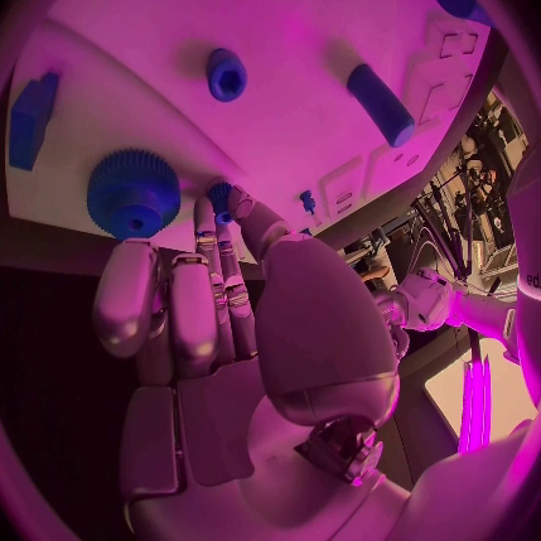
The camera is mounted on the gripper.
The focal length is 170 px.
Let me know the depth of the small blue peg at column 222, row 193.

117 millimetres or so.

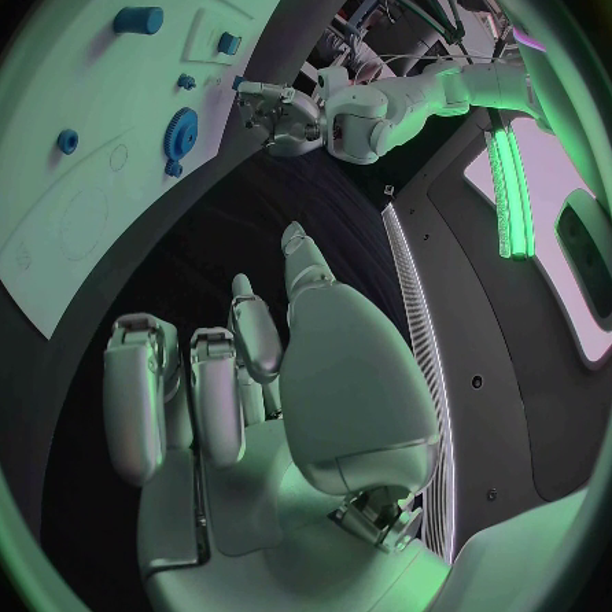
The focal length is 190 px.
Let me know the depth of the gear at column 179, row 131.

158 millimetres or so.

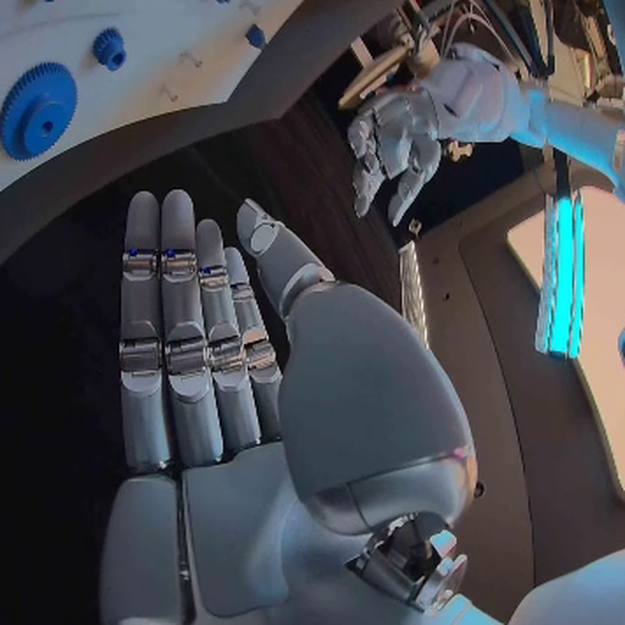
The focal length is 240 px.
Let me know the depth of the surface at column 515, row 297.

1423 millimetres or so.

